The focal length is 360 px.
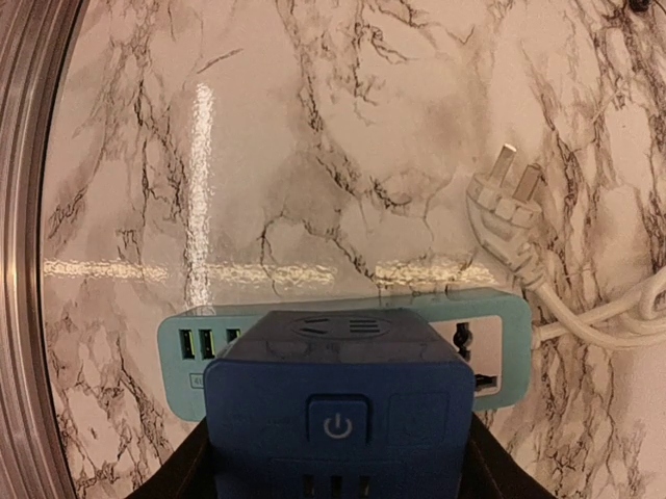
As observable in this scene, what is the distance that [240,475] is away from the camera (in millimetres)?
71

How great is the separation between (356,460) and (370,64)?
0.563 ft

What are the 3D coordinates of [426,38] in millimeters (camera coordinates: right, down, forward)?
(54, -111, 165)

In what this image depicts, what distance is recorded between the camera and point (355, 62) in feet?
0.551

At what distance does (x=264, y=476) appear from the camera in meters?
0.070

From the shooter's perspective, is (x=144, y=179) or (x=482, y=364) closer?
(x=482, y=364)

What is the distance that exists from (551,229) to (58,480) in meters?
0.366

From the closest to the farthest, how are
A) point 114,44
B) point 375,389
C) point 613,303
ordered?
point 375,389, point 613,303, point 114,44

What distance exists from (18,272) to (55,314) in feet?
0.161

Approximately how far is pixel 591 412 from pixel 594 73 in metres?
0.200

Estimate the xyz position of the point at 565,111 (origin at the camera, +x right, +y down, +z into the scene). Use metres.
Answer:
(0.133, -0.075, 0.158)

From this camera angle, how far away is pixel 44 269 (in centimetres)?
18.1

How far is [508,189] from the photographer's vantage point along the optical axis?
0.160 m

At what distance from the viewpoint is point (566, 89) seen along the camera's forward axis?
15.8 centimetres

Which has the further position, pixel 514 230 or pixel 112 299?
pixel 112 299

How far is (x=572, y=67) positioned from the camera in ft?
0.517

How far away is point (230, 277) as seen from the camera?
17.0 centimetres

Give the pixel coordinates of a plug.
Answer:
[505,189]

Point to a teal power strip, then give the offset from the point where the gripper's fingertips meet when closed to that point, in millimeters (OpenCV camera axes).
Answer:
(183,343), offset (-61, -11, 48)

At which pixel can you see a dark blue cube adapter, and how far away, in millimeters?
(337, 401), 68 millimeters
